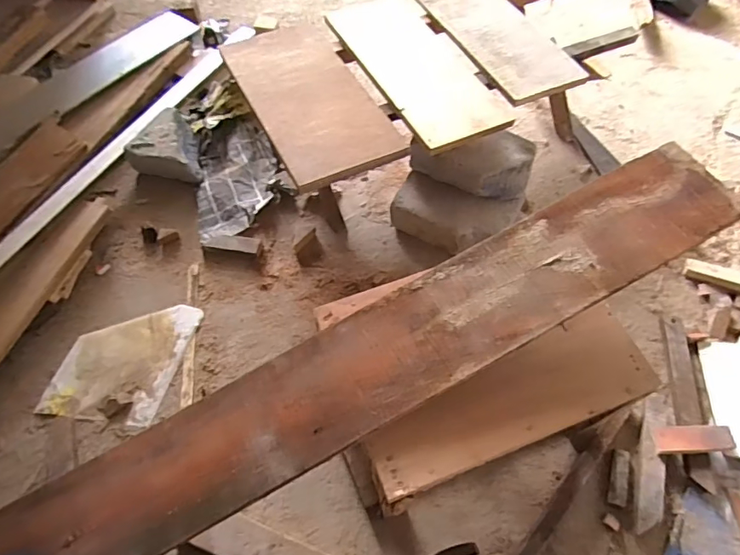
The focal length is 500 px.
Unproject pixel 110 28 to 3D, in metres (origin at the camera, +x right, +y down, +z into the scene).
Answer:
(-0.660, -0.633, 1.267)

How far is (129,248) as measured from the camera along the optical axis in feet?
2.918

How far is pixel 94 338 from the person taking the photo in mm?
803

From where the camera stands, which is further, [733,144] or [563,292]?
[733,144]

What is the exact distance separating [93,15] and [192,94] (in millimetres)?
440

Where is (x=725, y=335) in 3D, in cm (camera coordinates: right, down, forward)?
(56.8, 9.3, 79.9)

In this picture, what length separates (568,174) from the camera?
969 mm

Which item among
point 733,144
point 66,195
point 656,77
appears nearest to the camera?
point 66,195

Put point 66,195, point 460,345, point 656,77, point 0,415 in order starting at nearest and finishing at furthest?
1. point 460,345
2. point 0,415
3. point 66,195
4. point 656,77

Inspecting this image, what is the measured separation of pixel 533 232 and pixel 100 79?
1.025 metres

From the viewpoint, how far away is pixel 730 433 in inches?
26.85

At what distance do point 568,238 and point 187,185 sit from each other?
718 millimetres

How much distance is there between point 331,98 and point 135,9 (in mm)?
867

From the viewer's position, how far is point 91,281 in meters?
0.854

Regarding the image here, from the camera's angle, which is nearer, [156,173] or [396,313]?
[396,313]

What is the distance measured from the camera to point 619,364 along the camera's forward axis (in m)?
0.548

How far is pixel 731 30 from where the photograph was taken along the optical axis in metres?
1.293

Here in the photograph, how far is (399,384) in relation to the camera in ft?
1.671

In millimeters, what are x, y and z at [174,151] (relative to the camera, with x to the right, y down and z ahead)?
(-363, -234, 924)

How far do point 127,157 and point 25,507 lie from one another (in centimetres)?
64.9

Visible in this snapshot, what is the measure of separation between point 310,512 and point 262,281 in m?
0.375

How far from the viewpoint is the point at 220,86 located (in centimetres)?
105.6
